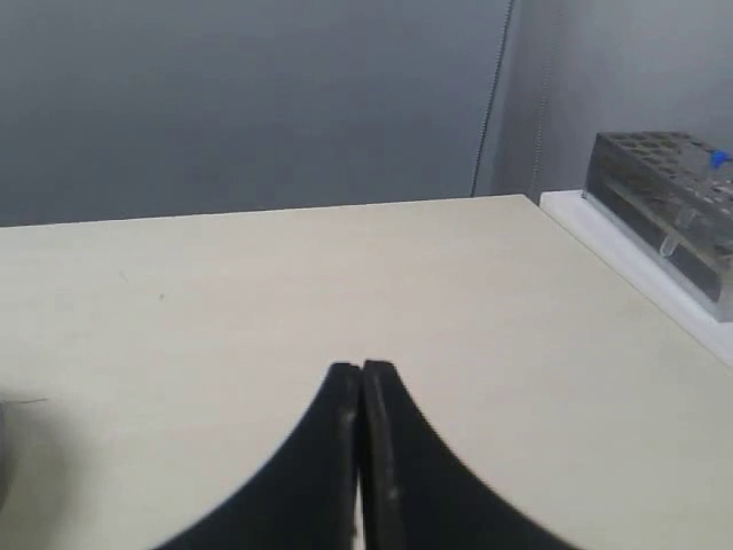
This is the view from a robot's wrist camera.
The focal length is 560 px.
Prompt: The spot at (37, 359) — depth?
Response: 43.7 centimetres

Prompt: The spot at (61, 232) — depth?
Response: 62.5 centimetres

Prompt: The spot at (725, 463) — depth?
Response: 36.5 centimetres

Prompt: The spot at (507, 111) — depth?
Response: 96.2 centimetres

Prompt: The spot at (178, 528) — depth?
Response: 31.7 centimetres

Prompt: The spot at (25, 64) — depth?
Response: 72.1 centimetres

